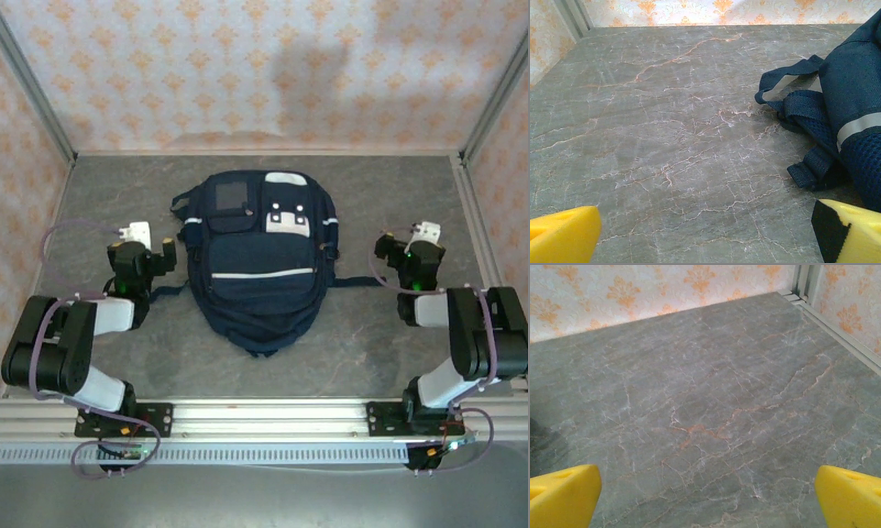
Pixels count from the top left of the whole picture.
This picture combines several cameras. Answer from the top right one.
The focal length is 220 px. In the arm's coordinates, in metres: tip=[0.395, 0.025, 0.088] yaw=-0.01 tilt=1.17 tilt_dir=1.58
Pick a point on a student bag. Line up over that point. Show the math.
Student bag: at (859, 93)
Spot straight below the gripper: (711, 253)
Offset right in the image ~ 0.109 m
Offset up in the image ~ 0.085 m
Image right, in the arm's axes = (cos(yaw), sin(yaw)) = (cos(-0.01), sin(-0.01)) = (1.000, -0.010)
Image up, in the arm's axes = (-sin(yaw), cos(yaw)) = (0.010, 1.000)
Move = offset right * image right + offset up * image up = 0.109 * (1.000, -0.010) + 0.085 * (0.010, 1.000) = (0.110, 0.084) m
Target = tip + move = (0.395, 0.025) + (0.110, 0.084) = (0.505, 0.109) m
Length of the move = sqrt(0.110**2 + 0.084**2) = 0.138 m
Already lined up (within 0.02 m)? 0.138 >= 0.02, so no
